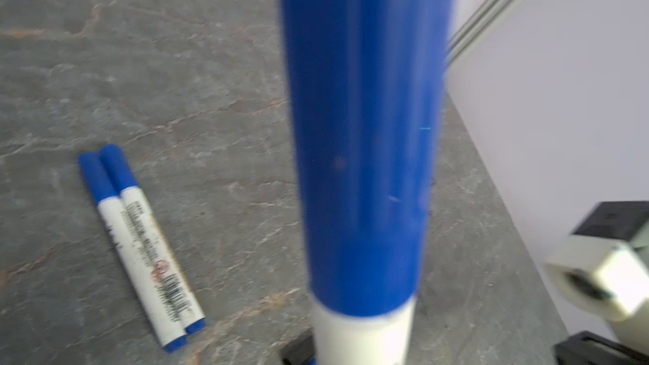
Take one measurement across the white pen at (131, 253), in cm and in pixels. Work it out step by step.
True size ≈ 13.6 cm
Endpoints: (83, 154), (177, 348)
Size in pixels = √((177 - 83)² + (348 - 154)²) = 216 px
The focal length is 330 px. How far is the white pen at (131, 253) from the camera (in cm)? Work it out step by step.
Distance = focal length · true size / size in pixels = 330 · 13.6 / 216 = 20.8 cm
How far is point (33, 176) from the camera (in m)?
0.203
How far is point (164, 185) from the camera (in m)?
0.250
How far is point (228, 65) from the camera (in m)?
0.343
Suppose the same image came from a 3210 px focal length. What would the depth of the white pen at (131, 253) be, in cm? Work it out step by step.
Distance = focal length · true size / size in pixels = 3210 · 13.6 / 216 = 202.1 cm
